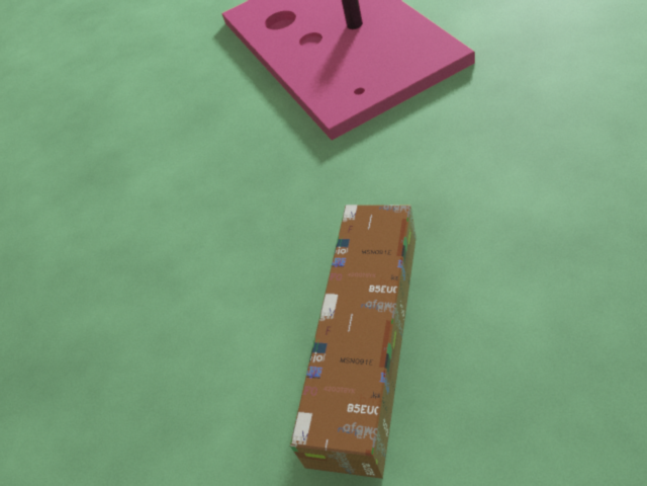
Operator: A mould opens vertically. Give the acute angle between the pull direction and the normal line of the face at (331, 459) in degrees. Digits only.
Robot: 90
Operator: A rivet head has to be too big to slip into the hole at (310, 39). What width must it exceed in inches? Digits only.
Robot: 0.7
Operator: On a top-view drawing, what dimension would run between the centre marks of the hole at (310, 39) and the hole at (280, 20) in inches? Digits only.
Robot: 1.6
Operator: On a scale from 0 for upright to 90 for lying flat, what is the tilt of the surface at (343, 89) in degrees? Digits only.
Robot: 90
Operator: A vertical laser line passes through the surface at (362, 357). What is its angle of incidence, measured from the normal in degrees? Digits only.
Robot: 0
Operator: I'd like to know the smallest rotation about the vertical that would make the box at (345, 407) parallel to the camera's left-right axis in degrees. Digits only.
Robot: 79
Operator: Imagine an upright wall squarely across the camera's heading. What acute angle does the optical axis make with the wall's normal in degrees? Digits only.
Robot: 50
